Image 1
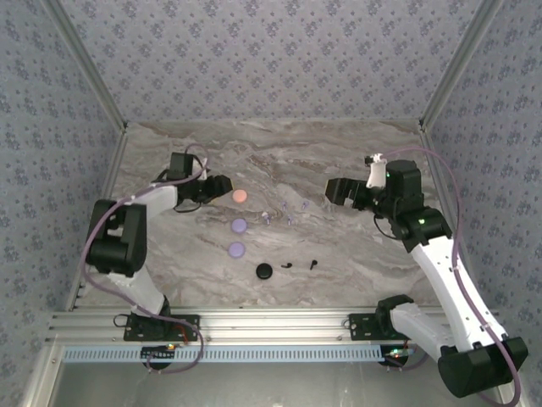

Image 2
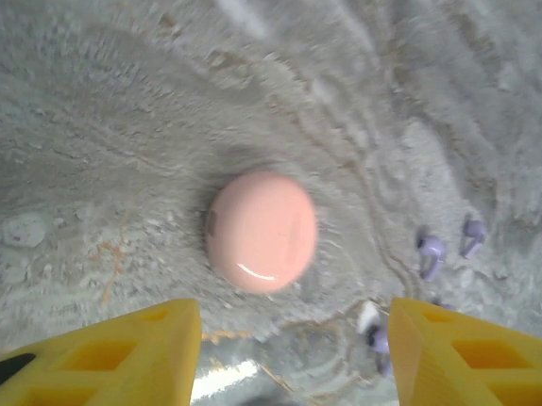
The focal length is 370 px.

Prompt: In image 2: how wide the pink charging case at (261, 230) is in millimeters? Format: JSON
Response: {"estimate_mm": 48}

